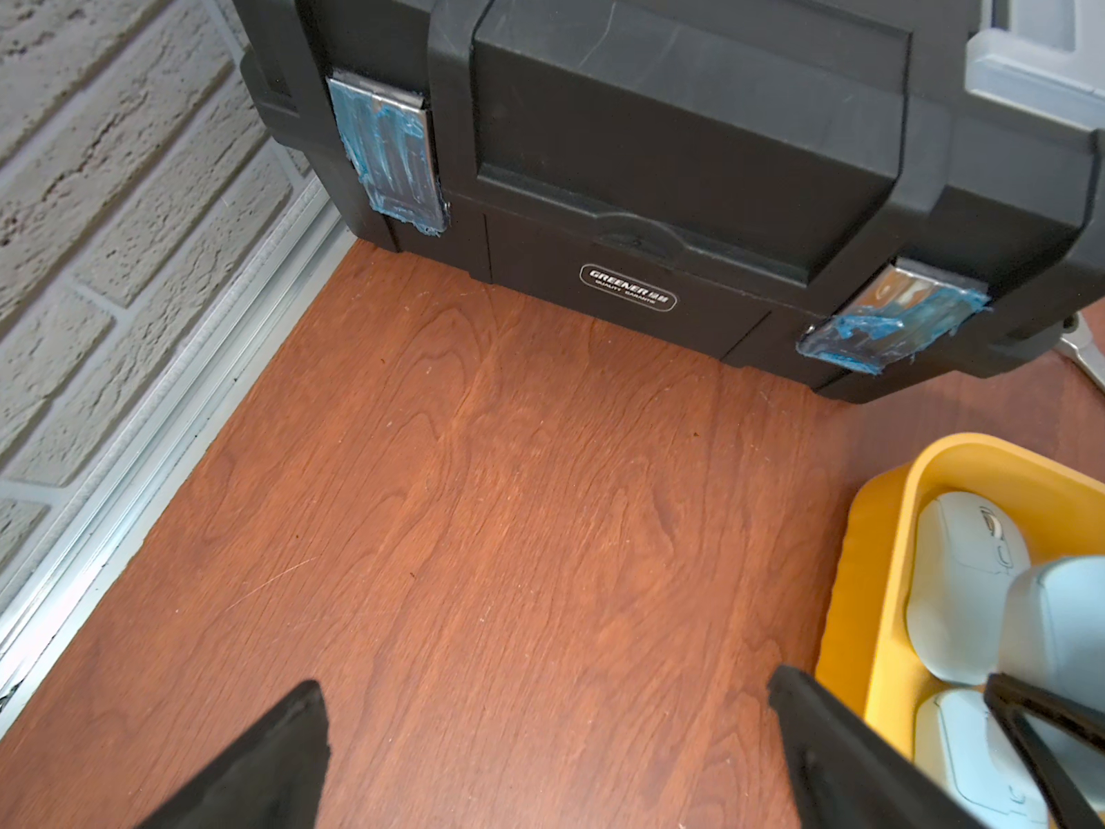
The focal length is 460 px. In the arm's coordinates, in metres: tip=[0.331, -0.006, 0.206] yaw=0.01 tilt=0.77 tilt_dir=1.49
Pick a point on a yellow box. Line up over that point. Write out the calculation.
Yellow box: pixel (1072, 516)
Where the gripper would land: (531, 606)
Error right in the picture ≈ 0.324 m
Error up in the picture ≈ 0.049 m
Picture right, in the arm's axes = (cos(yaw), sin(yaw)) = (cos(0.01), sin(0.01)) = (1.000, 0.010)
Picture up, in the arm's axes = (-sin(yaw), cos(yaw)) = (-0.010, 1.000)
Move = error right × picture right + error up × picture up = 0.324 × (1.000, 0.010) + 0.049 × (-0.010, 1.000) = (0.324, 0.052) m
Target = tip + move = (0.331, -0.006) + (0.324, 0.052) = (0.655, 0.046) m
Distance to move = √(0.324² + 0.052²) = 0.328 m
Lined up before moving (within 0.02 m)? 0.328 ≥ 0.02, so no
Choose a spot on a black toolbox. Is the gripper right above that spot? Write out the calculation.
Black toolbox: pixel (689, 165)
Where the gripper would land: (531, 606)
Error right in the picture ≈ 0.060 m
Error up in the picture ≈ 0.173 m
Picture right, in the arm's axes = (cos(yaw), sin(yaw)) = (cos(0.01), sin(0.01)) = (1.000, 0.010)
Picture up, in the arm's axes = (-sin(yaw), cos(yaw)) = (-0.010, 1.000)
Move = error right × picture right + error up × picture up = 0.060 × (1.000, 0.010) + 0.173 × (-0.010, 1.000) = (0.058, 0.174) m
Target = tip + move = (0.331, -0.006) + (0.058, 0.174) = (0.389, 0.168) m
Distance to move = √(0.058² + 0.174²) = 0.183 m
Lined up (within 0.02 m)? 0.183 ≥ 0.02, so no
